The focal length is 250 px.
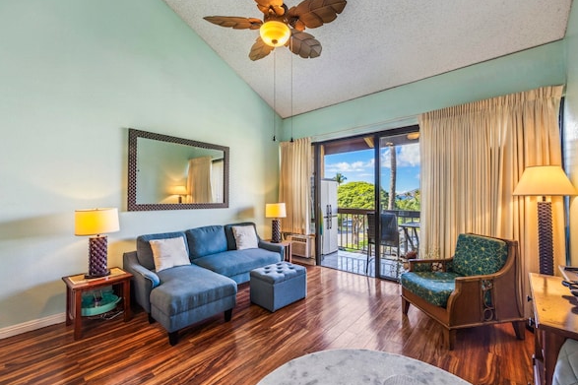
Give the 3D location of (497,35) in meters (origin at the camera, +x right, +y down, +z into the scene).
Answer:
(2.22, -1.66, 2.60)

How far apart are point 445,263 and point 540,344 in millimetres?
1312

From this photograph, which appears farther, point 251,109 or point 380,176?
point 251,109

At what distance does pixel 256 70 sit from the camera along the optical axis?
4.08m

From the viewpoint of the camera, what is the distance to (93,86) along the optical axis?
2.80m

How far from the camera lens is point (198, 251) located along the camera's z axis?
349cm

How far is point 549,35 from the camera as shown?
2.48 meters

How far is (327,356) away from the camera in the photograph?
3.98 feet

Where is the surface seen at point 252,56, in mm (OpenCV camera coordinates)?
(-361, -1353, 2467)

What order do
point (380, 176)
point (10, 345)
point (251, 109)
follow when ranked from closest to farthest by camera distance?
point (10, 345)
point (380, 176)
point (251, 109)

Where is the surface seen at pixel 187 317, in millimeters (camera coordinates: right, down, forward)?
(-915, 1129, 2255)

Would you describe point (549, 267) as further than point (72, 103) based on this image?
No

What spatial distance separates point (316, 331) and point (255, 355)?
2.12ft

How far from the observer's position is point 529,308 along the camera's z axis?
2546mm

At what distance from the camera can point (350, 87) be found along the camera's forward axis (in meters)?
3.85

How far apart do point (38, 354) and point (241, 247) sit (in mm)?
2277

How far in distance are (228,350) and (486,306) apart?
7.52ft

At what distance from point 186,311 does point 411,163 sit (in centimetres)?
338

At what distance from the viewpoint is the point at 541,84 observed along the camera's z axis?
8.41ft

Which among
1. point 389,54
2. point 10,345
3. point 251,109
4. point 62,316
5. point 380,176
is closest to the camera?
point 10,345

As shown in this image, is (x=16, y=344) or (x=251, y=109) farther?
(x=251, y=109)

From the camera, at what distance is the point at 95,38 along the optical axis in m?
2.80

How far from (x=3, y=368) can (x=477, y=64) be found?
5375 millimetres
